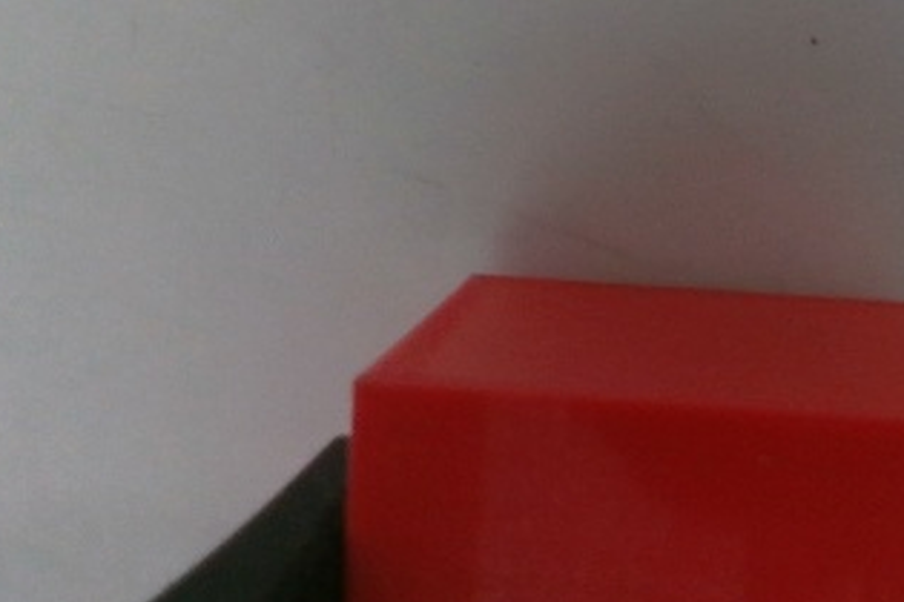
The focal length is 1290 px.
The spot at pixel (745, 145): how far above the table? Approx. 0.0 cm
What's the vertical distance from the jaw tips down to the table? Approx. 2.6 cm
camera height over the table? Approx. 13.7 cm
